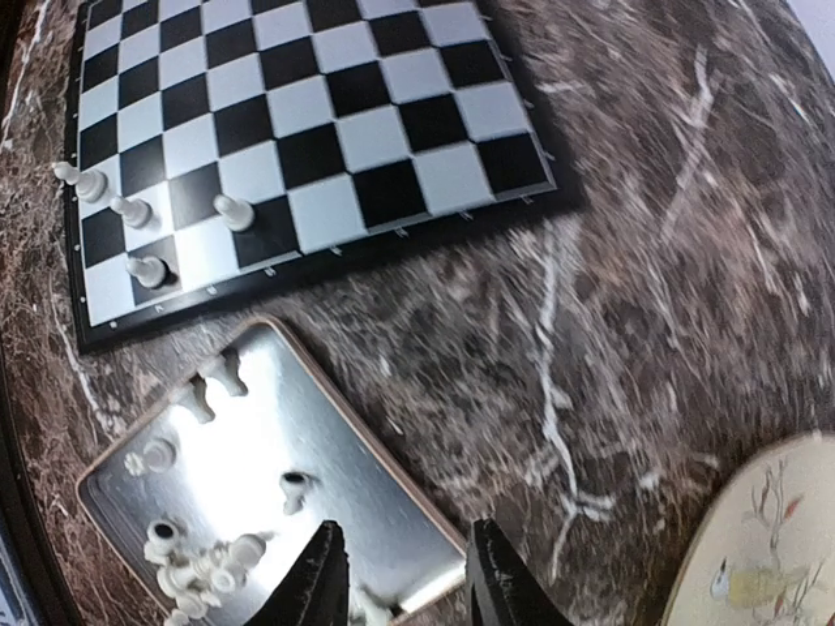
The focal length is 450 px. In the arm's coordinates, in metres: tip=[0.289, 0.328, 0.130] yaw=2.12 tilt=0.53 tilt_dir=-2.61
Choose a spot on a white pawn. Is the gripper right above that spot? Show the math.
White pawn: at (91, 183)
Spot straight below the gripper: (406, 441)
Error right in the picture ≈ -0.177 m
Error up in the picture ≈ 0.136 m
Picture right, in the arm's axes = (cos(yaw), sin(yaw)) = (cos(2.12), sin(2.12)) = (-0.522, 0.853)
Picture up, in the arm's axes = (-sin(yaw), cos(yaw)) = (-0.853, -0.522)
Move = error right × picture right + error up × picture up = -0.177 × (-0.522, 0.853) + 0.136 × (-0.853, -0.522) = (-0.024, -0.222) m
Target = tip + move = (0.289, 0.328) + (-0.024, -0.222) = (0.265, 0.106) m
Distance to move = √((-0.024)² + (-0.222)²) = 0.223 m
Lined up (within 0.02 m)? 0.223 ≥ 0.02, so no
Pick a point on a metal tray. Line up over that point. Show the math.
Metal tray: at (294, 424)
Spot straight below the gripper: (406, 441)
Error right in the picture ≈ -0.056 m
Error up in the picture ≈ 0.008 m
Picture right, in the arm's axes = (cos(yaw), sin(yaw)) = (cos(2.12), sin(2.12)) = (-0.522, 0.853)
Picture up, in the arm's axes = (-sin(yaw), cos(yaw)) = (-0.853, -0.522)
Move = error right × picture right + error up × picture up = -0.056 × (-0.522, 0.853) + 0.008 × (-0.853, -0.522) = (0.022, -0.052) m
Target = tip + move = (0.289, 0.328) + (0.022, -0.052) = (0.311, 0.276) m
Distance to move = √(0.022² + (-0.052)²) = 0.056 m
Lined up to begin with (within 0.02 m)? 0.056 ≥ 0.02, so no
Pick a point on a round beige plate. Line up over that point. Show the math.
Round beige plate: at (758, 567)
Spot straight below the gripper: (406, 441)
Error right in the picture ≈ 0.226 m
Error up in the picture ≈ -0.104 m
Picture right, in the arm's axes = (cos(yaw), sin(yaw)) = (cos(2.12), sin(2.12)) = (-0.522, 0.853)
Picture up, in the arm's axes = (-sin(yaw), cos(yaw)) = (-0.853, -0.522)
Move = error right × picture right + error up × picture up = 0.226 × (-0.522, 0.853) + (-0.104) × (-0.853, -0.522) = (-0.029, 0.247) m
Target = tip + move = (0.289, 0.328) + (-0.029, 0.247) = (0.260, 0.575) m
Distance to move = √((-0.029)² + 0.247²) = 0.249 m
Lined up to begin with (within 0.02 m)? 0.249 ≥ 0.02, so no
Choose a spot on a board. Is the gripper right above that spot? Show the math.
Board: at (379, 131)
Spot straight below the gripper: (406, 441)
Error right in the picture ≈ -0.013 m
Error up in the picture ≈ 0.153 m
Picture right, in the arm's axes = (cos(yaw), sin(yaw)) = (cos(2.12), sin(2.12)) = (-0.522, 0.853)
Picture up, in the arm's axes = (-sin(yaw), cos(yaw)) = (-0.853, -0.522)
Move = error right × picture right + error up × picture up = -0.013 × (-0.522, 0.853) + 0.153 × (-0.853, -0.522) = (-0.124, -0.091) m
Target = tip + move = (0.289, 0.328) + (-0.124, -0.091) = (0.165, 0.237) m
Distance to move = √((-0.124)² + (-0.091)²) = 0.154 m
Lined up (within 0.02 m)? 0.154 ≥ 0.02, so no
